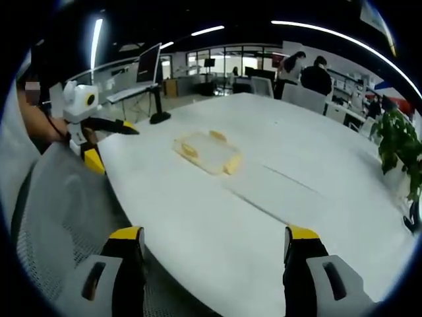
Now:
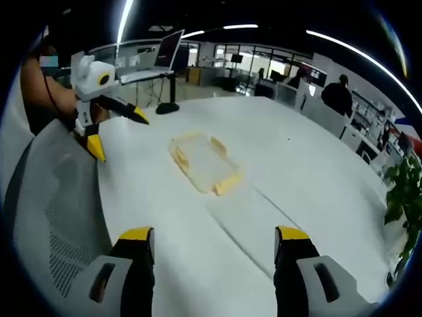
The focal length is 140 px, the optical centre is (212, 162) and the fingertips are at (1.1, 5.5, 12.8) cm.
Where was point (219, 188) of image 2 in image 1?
[229, 168]
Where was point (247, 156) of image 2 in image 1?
[244, 141]
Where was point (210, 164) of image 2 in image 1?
[215, 152]
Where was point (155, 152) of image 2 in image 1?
[160, 153]
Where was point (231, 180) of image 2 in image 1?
[236, 160]
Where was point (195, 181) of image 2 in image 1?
[206, 167]
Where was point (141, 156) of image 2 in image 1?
[148, 159]
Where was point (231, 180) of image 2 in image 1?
[236, 161]
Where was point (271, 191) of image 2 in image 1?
[273, 163]
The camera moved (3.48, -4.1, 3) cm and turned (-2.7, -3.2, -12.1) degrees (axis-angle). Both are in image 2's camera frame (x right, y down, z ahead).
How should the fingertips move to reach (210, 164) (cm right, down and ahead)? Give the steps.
Same point in image 1: (215, 152)
Lens distortion: small
Corrected for the turn = (215, 152) rotated by (2.7, 3.2, 12.1) degrees = (226, 147)
Disparity in y = 147 - 164 = -17 px
Pixels from centre = 147 - 162 = -15 px
Depth = (focal length * move down - pixels from centre * move ahead) / disparity = (140 * (-4.1) - (-15) * 3) / (-17) = (-574 - (-45)) / (-17) = -529 / (-17) = 31.1 cm
Right of the camera = (x - centre x) * depth / focal length = (210 - 212) * 31.1 / 140 = -0.4 cm
Down from the camera = (y - centre y) * depth / focal length = (164 - 162) * 31.1 / 140 = 0.4 cm
Offset = (right, down, depth) - fingertips = (-0.4, 0.4, 31.1) - (1.1, 5.5, 12.8) = (-1.5, -5.1, 18.3) cm
Between the fingers? no
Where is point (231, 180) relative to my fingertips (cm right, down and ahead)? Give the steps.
Same point in image 1: (236, 160)
Lens distortion: small
Corrected for the turn = (236, 160) rotated by (2.7, 3.2, 12.1) degrees = (245, 159)
Disparity in y = 159 - 180 = -21 px
Pixels from centre = 159 - 162 = -3 px
Depth = (focal length * move down - pixels from centre * move ahead) / disparity = (140 * (-4.1) - (-3) * 3) / (-21) = (-574 - (-9)) / (-21) = -565 / (-21) = 26.9 cm
Right of the camera = (x - centre x) * depth / focal length = (231 - 212) * 26.9 / 140 = 3.7 cm
Down from the camera = (y - centre y) * depth / focal length = (180 - 162) * 26.9 / 140 = 3.5 cm
Offset = (right, down, depth) - fingertips = (3.7, 3.5, 26.9) - (1.1, 5.5, 12.8) = (2.6, -2.0, 14.1) cm
Between the fingers? no
